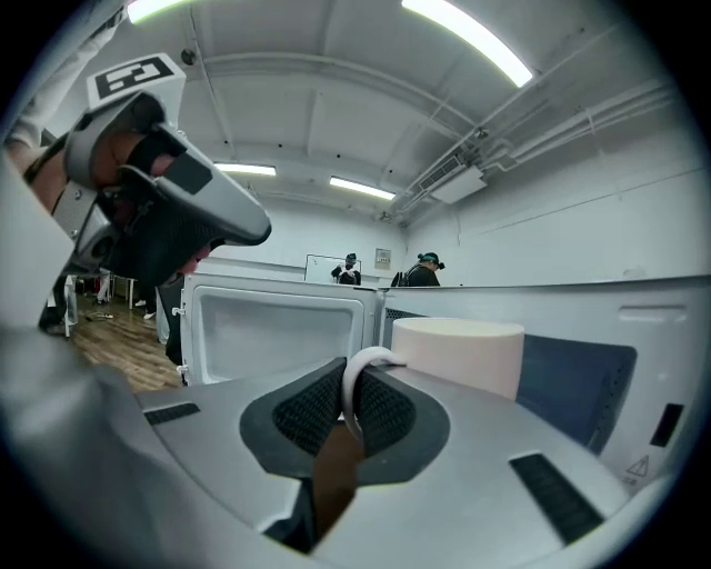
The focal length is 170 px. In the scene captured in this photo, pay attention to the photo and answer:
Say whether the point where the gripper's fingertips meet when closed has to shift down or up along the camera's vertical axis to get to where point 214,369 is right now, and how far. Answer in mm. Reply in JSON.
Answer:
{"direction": "down", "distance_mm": 109}

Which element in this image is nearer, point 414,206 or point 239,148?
point 239,148

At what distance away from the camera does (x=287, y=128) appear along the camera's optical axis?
6.787 ft

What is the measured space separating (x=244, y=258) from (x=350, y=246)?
100.38 inches

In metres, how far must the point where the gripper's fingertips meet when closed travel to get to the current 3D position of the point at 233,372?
0.265

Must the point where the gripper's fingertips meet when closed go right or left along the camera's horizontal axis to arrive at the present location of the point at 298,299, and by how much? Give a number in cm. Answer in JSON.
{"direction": "left", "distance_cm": 7.6}

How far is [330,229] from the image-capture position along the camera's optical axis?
4.061 metres

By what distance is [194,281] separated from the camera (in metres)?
0.225

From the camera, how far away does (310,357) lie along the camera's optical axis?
261 mm

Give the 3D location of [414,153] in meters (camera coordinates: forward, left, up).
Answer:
(2.461, -1.103, 2.207)

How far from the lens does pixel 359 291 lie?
10.61 inches

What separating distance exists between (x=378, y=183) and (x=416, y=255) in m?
1.983

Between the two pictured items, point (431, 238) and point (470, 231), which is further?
point (431, 238)

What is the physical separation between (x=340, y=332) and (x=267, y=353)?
12.9cm

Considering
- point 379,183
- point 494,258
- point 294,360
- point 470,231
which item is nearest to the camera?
point 294,360

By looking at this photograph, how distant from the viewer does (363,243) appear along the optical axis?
4.282m

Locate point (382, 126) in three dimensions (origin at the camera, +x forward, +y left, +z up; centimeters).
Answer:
(200.5, -46.1, 231.7)

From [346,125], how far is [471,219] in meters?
2.650

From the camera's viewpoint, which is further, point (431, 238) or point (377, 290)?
point (431, 238)

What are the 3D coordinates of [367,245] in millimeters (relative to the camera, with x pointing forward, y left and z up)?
(4305, -387, 890)

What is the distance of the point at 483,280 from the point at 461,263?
567 mm

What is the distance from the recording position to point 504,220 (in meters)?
1.957

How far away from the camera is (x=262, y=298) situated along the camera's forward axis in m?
0.244

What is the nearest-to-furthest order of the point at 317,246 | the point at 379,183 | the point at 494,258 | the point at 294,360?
the point at 294,360
the point at 494,258
the point at 379,183
the point at 317,246

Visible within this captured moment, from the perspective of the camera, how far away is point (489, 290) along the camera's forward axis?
10.9cm

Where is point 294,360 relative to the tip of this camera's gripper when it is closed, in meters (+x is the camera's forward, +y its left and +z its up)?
(0.150, 0.089, -0.083)

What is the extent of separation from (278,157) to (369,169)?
1.742 m
